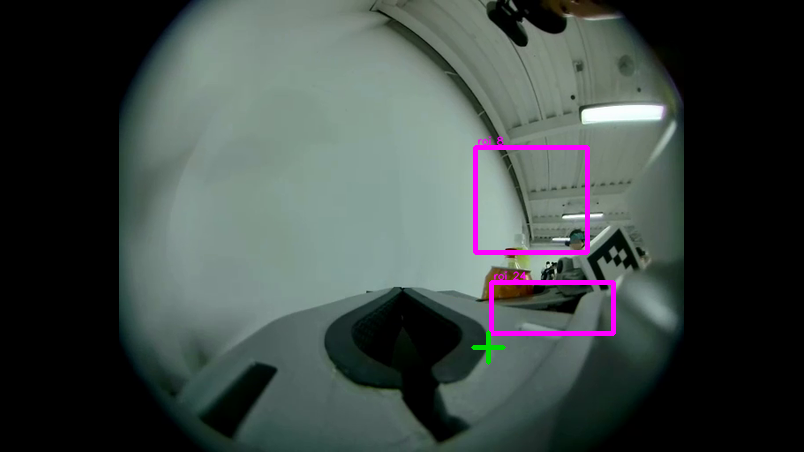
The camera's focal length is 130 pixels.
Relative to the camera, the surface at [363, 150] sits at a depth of 35.9cm.
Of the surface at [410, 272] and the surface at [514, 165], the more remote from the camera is the surface at [514, 165].
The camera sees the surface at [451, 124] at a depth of 69.3cm.
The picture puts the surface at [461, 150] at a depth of 73.7cm.
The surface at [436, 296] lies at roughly 9.4cm from the camera.
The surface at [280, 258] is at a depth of 23.0cm.
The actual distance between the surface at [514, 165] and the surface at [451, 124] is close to 169.6cm.
